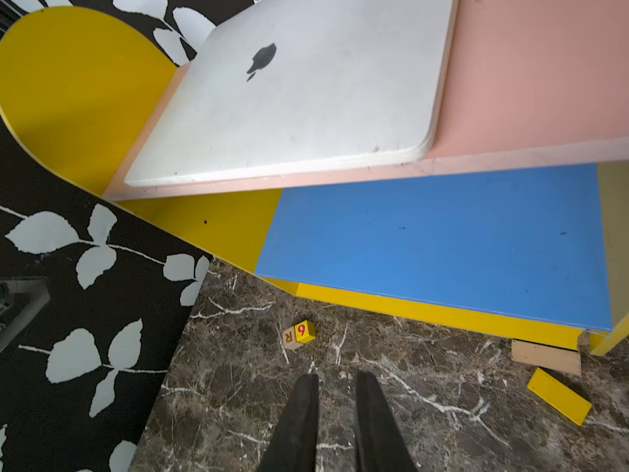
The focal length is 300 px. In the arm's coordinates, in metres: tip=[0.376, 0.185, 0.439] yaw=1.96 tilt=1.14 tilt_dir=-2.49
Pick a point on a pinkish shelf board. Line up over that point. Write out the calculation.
Pinkish shelf board: at (605, 62)
Going straight down, the gripper lands at: (494, 424)
Error right in the picture: about 0.113 m
Error up in the picture: about 0.099 m
Picture right, in the arm's axes = (cos(yaw), sin(yaw)) = (cos(1.96), sin(1.96)) = (-0.379, 0.925)
Picture up, in the arm's axes = (-sin(yaw), cos(yaw)) = (-0.925, -0.379)
Move = error right * picture right + error up * picture up = 0.113 * (-0.379, 0.925) + 0.099 * (-0.925, -0.379) = (-0.134, 0.067) m
New position = tip + move = (0.376, 0.185) + (-0.134, 0.067) = (0.242, 0.252) m
Distance to move = sqrt((-0.134)^2 + 0.067^2) = 0.150 m
Already lined up (within 0.02 m)? 0.150 >= 0.02, so no
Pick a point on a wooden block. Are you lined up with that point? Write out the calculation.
Wooden block: at (537, 355)
Going straight down, the gripper lands at: (494, 424)
Error right in the picture: about 0.075 m
Error up in the picture: about 0.072 m
Picture right, in the arm's axes = (cos(yaw), sin(yaw)) = (cos(1.96), sin(1.96)) = (-0.379, 0.925)
Picture up, in the arm's axes = (-sin(yaw), cos(yaw)) = (-0.925, -0.379)
Move = error right * picture right + error up * picture up = 0.075 * (-0.379, 0.925) + 0.072 * (-0.925, -0.379) = (-0.095, 0.042) m
New position = tip + move = (0.376, 0.185) + (-0.095, 0.042) = (0.281, 0.227) m
Distance to move = sqrt((-0.095)^2 + 0.042^2) = 0.104 m
Lined up (within 0.02 m)? 0.104 >= 0.02, so no
